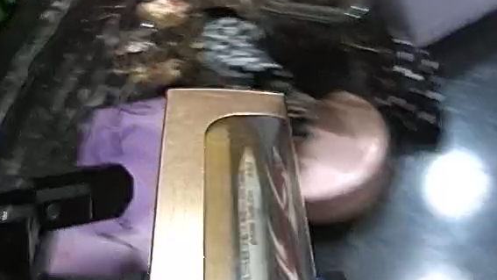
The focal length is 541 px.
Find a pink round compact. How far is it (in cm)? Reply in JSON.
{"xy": [343, 171], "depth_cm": 18.4}
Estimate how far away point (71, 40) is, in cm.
33.6
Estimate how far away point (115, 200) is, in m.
0.175
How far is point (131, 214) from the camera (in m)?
0.210
